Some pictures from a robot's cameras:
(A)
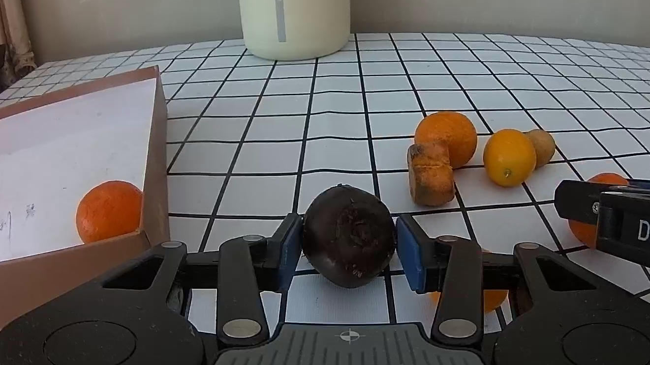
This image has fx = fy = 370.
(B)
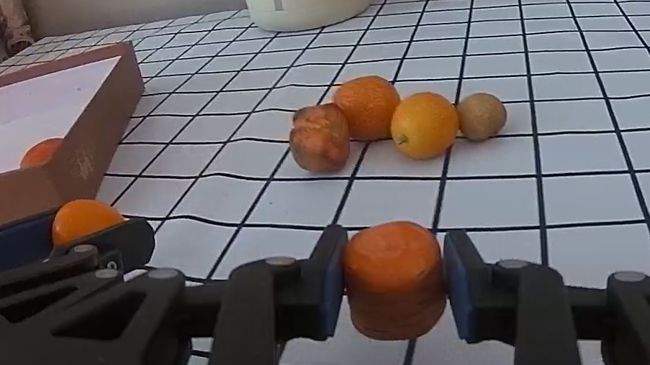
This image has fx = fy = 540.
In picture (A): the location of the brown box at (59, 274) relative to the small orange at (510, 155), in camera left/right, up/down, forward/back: 8.4 in to the left, 1.8 in down and 3.6 in back
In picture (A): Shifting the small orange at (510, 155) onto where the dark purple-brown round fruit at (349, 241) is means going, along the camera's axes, 3.7 in to the left, 1.1 in down and 2.6 in back.
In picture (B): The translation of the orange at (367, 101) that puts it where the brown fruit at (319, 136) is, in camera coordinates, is 0.9 in to the left, 0.7 in down and 1.0 in back.
